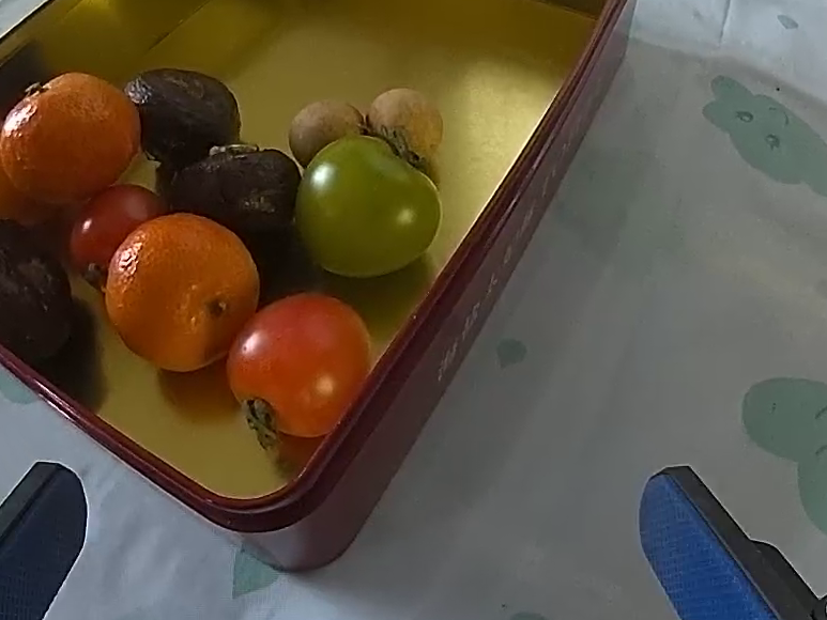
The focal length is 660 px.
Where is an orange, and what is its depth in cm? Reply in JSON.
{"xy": [182, 292], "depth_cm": 14.9}
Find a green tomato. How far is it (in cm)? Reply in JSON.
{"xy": [366, 211], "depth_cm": 16.5}
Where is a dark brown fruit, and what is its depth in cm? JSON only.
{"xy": [3, 278], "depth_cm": 15.2}
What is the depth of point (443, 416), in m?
0.159
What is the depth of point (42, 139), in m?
0.159
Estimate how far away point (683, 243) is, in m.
0.182
